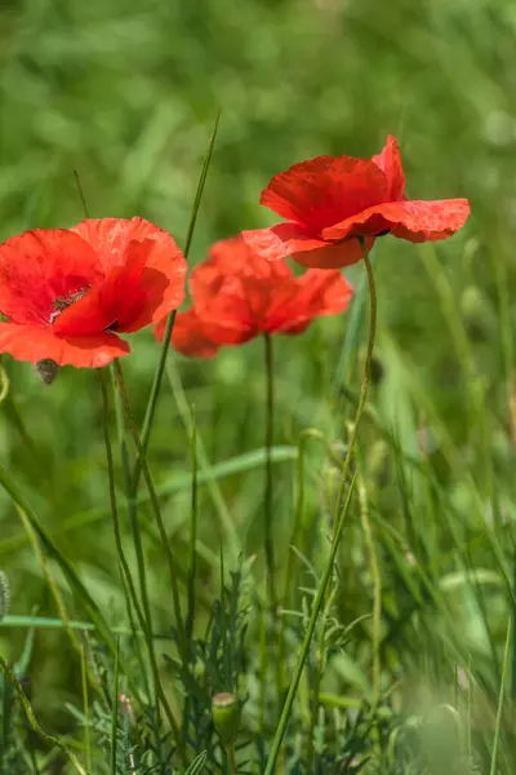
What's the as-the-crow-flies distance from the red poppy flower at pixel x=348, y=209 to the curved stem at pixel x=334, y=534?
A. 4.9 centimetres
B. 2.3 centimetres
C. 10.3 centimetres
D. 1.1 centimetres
C. 10.3 centimetres
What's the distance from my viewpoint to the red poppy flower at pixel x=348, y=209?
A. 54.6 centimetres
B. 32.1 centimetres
A. 54.6 centimetres
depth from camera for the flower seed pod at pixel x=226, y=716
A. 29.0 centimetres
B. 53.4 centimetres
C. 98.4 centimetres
B. 53.4 centimetres
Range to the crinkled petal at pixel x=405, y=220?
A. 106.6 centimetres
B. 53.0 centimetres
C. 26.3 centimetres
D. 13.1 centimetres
B. 53.0 centimetres
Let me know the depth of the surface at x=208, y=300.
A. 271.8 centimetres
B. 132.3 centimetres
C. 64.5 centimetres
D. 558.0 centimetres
C. 64.5 centimetres
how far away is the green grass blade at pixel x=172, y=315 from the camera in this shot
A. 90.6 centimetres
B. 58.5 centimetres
B. 58.5 centimetres
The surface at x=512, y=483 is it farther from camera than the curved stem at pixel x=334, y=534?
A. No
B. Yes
B. Yes
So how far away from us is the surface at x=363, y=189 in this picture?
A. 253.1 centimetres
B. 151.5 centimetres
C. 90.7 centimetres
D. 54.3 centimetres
D. 54.3 centimetres
